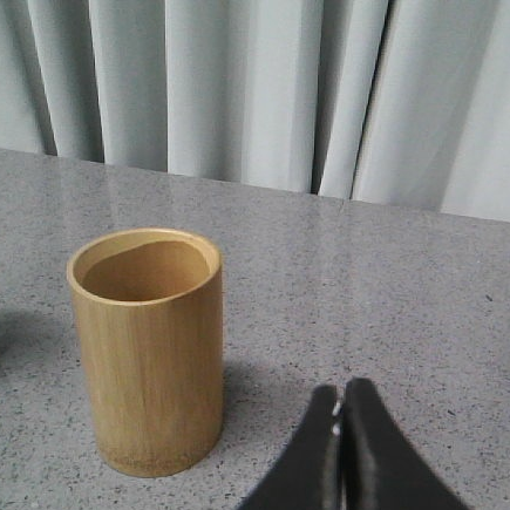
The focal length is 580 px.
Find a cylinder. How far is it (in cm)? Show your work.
Position in the image: (144, 284)
Opposite edges: (143, 229), (148, 476)
Apparent size = sqrt((148 - 143)^2 + (476 - 229)^2) = 247 px
Actual size: about 14.7 cm
Distance = focal length * actual size / apparent size = 580 * 14.7 / 247 = 34.5 cm
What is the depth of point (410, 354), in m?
0.48
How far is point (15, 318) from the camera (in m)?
0.47
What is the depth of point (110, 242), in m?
0.34
